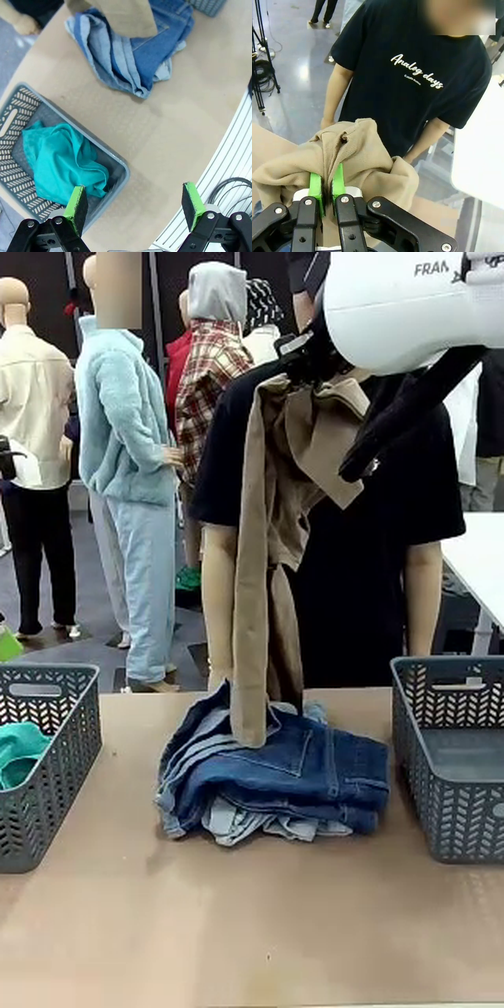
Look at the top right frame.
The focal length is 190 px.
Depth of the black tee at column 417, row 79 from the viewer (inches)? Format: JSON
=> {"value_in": 18.8}
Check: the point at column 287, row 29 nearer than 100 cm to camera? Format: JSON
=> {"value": false}
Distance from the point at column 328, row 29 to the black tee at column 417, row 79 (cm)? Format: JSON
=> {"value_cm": 259.8}
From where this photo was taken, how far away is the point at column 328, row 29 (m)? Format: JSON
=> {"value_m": 2.552}
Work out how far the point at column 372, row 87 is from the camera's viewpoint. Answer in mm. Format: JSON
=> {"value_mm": 555}
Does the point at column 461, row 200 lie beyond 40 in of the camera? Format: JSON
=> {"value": true}
